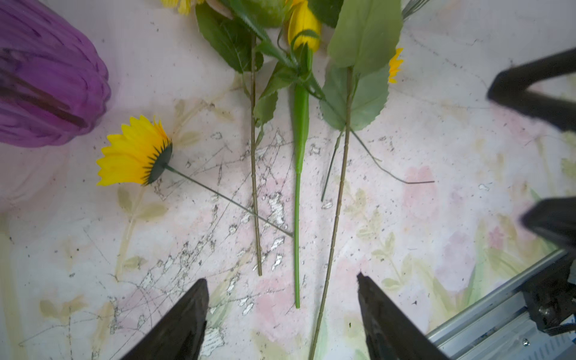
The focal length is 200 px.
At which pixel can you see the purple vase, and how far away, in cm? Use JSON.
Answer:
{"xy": [47, 78], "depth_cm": 13.9}

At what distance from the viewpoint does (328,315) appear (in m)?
0.241

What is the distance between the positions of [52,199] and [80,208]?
0.080 ft

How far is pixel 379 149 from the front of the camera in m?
0.253

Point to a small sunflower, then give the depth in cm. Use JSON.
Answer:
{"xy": [134, 153], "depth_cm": 16.3}

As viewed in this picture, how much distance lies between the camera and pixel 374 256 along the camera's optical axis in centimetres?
25.2

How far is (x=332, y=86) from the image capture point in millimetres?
210

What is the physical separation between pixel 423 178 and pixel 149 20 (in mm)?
359

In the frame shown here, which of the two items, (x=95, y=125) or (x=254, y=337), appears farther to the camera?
(x=254, y=337)

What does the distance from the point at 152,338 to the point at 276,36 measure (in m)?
0.256

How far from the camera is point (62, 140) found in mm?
174

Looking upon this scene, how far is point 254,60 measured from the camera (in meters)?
0.203

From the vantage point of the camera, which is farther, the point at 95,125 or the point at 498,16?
the point at 498,16

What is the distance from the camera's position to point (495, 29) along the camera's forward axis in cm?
28.6

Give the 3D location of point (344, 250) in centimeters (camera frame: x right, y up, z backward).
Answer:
(7.3, -8.5, -24.5)

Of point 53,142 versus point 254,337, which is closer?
point 53,142

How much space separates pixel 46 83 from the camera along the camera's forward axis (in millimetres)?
139

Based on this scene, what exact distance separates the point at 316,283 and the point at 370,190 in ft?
0.406

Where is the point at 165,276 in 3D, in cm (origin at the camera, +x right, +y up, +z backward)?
(-12.2, -9.8, -20.8)
